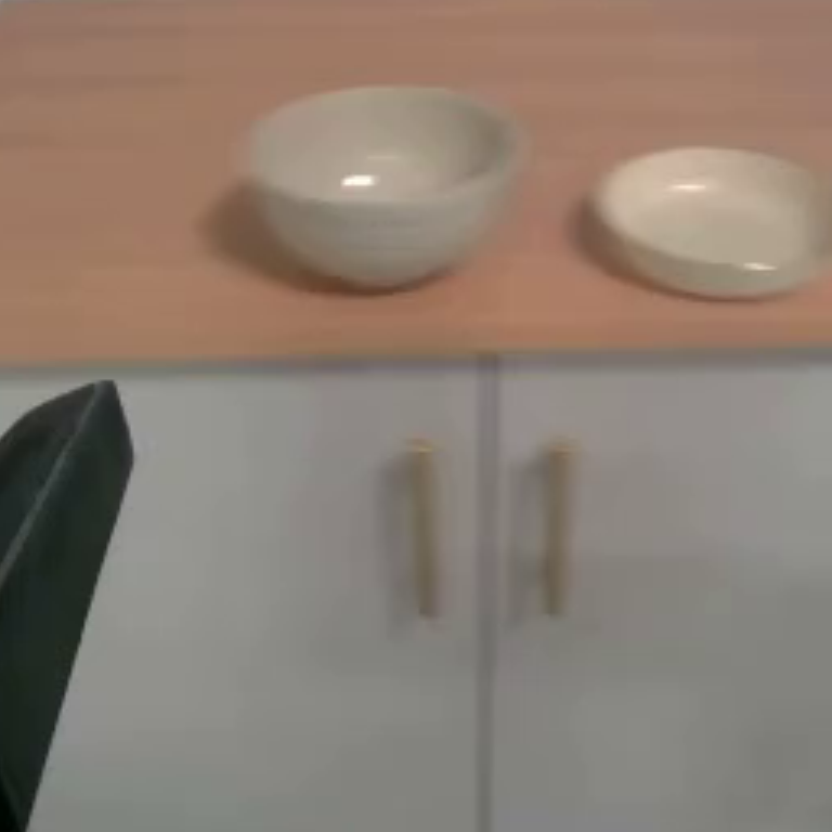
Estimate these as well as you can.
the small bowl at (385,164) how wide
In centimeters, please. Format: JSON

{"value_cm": 13}

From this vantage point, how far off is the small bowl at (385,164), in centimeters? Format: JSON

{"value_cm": 61}

